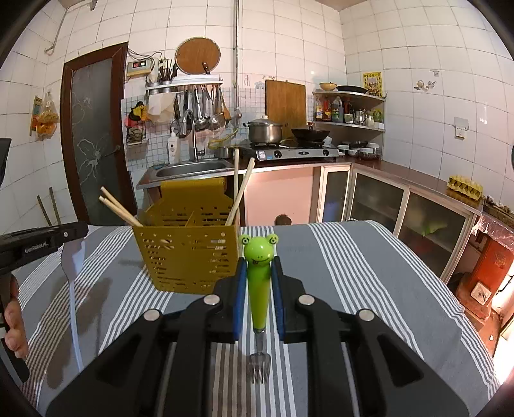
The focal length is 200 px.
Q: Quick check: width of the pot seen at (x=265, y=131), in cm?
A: 23.1 centimetres, roughly.
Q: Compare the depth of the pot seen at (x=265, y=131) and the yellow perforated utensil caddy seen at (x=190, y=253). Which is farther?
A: That would be the pot.
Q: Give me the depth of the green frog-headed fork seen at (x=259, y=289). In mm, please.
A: 119 millimetres.
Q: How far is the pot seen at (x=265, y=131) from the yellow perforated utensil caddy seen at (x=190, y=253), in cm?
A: Looks like 119.4 centimetres.
